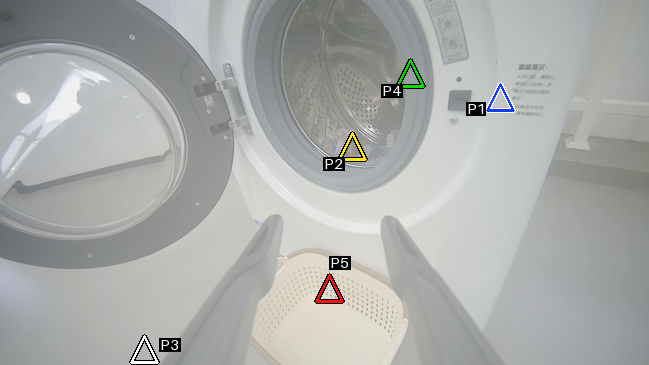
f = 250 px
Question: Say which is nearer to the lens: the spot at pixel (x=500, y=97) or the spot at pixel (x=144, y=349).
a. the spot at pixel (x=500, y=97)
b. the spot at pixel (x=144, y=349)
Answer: a. the spot at pixel (x=500, y=97)

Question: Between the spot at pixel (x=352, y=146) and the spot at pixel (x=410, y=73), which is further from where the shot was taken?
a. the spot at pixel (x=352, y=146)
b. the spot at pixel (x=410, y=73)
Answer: a. the spot at pixel (x=352, y=146)

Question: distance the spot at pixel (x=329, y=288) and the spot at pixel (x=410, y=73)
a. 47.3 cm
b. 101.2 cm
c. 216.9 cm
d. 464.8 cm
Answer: a. 47.3 cm

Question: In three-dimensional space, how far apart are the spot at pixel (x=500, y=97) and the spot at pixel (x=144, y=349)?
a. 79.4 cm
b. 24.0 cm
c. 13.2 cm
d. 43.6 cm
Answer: a. 79.4 cm

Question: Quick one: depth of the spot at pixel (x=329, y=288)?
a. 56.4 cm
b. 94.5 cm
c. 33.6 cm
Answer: a. 56.4 cm

